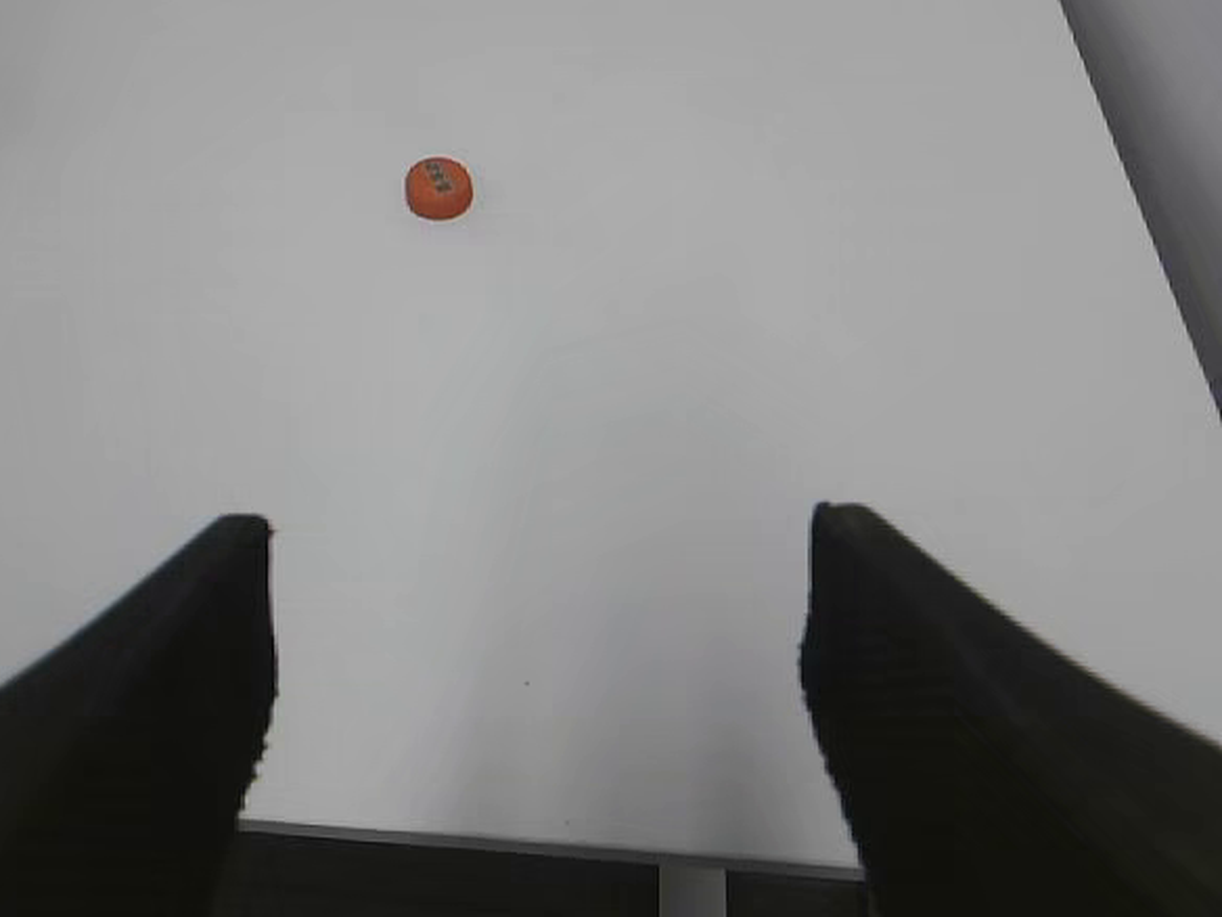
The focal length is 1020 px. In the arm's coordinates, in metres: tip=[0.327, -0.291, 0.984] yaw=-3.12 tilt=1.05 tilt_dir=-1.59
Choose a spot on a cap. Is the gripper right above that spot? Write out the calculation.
Cap: at (436, 189)
Where the gripper would land: (488, 908)
Offset right in the picture ~ -0.028 m
Offset up in the picture ~ 0.285 m
Picture right, in the arm's axes = (cos(yaw), sin(yaw)) = (cos(-3.12), sin(-3.12)) = (-1.000, -0.022)
Picture up, in the arm's axes = (-sin(yaw), cos(yaw)) = (0.022, -1.000)
Move = offset right * picture right + offset up * picture up = -0.028 * (-1.000, -0.022) + 0.285 * (0.022, -1.000) = (0.034, -0.284) m
New position = tip + move = (0.327, -0.291) + (0.034, -0.284) = (0.361, -0.575) m
Distance to move = sqrt(0.034**2 + (-0.284)**2) = 0.286 m
Lined up (within 0.02 m)? 0.286 >= 0.02, so no
